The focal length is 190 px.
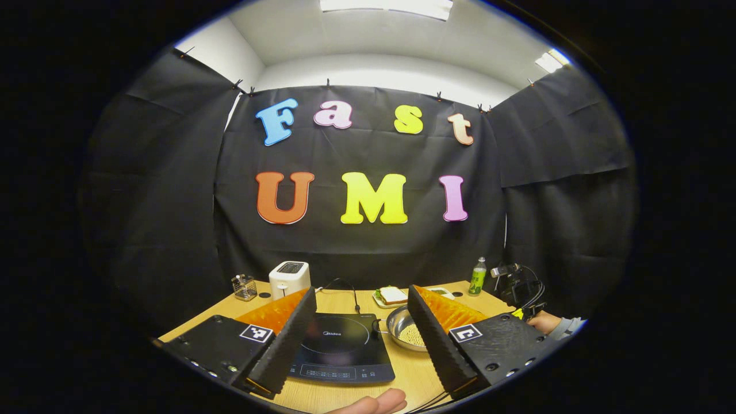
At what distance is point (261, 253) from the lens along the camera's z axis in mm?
785

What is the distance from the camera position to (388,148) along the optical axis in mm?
949

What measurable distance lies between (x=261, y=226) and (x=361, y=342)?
0.733m

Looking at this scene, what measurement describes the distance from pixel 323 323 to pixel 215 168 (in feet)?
3.189

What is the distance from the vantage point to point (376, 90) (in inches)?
38.49

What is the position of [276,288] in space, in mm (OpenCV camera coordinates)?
(-301, 303, 514)

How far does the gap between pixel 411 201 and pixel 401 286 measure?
1.687 ft

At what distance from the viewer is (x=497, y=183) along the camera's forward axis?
960mm

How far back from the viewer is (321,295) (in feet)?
2.286

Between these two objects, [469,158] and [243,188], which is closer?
[243,188]

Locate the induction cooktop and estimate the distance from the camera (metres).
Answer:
(342, 347), 0.313 metres

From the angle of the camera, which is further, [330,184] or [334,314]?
[330,184]

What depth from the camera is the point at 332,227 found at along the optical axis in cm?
87.0

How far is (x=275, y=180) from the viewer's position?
83.6 centimetres

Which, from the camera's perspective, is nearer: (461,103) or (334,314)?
(334,314)

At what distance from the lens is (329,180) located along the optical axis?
0.892m

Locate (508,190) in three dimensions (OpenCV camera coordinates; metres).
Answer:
(0.896, -0.136, 0.901)

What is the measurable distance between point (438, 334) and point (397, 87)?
1.453 m
